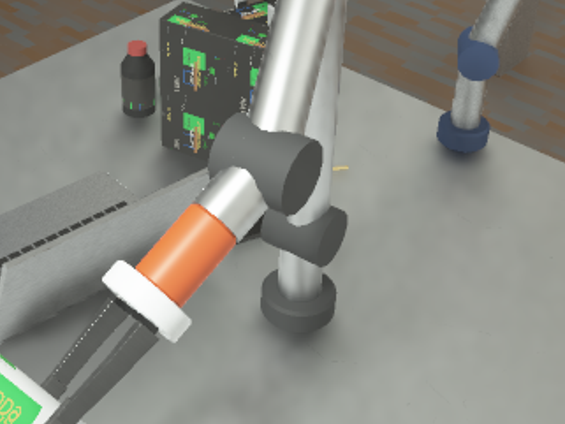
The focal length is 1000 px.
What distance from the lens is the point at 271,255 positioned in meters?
1.349

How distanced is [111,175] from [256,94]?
0.625 meters

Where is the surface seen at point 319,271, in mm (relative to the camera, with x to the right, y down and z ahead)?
(44, 72, 1212)

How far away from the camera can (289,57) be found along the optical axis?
890 millimetres

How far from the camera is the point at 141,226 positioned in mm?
1181

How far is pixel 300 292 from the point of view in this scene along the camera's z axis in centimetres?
121.9

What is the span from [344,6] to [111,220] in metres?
0.352

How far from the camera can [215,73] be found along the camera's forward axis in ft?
4.629

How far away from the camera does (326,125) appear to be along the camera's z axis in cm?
107.0

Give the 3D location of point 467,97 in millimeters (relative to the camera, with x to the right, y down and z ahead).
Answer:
(281, -175, 1525)

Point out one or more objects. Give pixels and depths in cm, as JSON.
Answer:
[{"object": "box", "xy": [205, 74], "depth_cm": 142.2}, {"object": "laptop", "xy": [57, 263], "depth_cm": 110.4}, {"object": "bottle", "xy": [16, 419], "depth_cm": 79.8}]

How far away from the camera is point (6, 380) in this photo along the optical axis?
2.622 ft

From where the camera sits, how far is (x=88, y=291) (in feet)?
4.082
